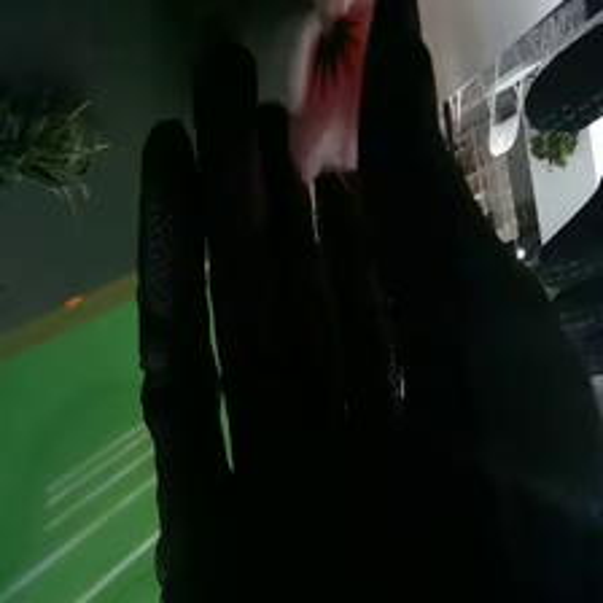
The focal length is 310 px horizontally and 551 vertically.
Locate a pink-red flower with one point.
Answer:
[329,87]

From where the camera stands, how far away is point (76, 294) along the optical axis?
264 mm
